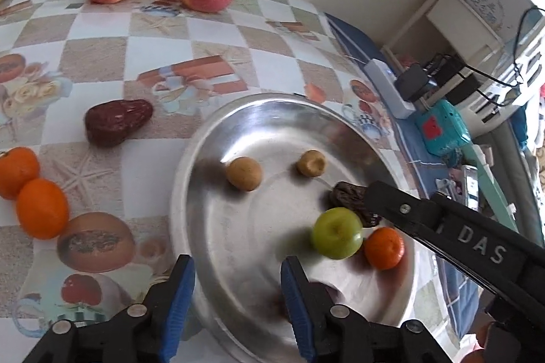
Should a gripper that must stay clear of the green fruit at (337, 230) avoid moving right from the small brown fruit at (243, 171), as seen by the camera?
yes
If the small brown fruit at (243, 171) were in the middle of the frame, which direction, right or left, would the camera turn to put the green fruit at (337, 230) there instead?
right
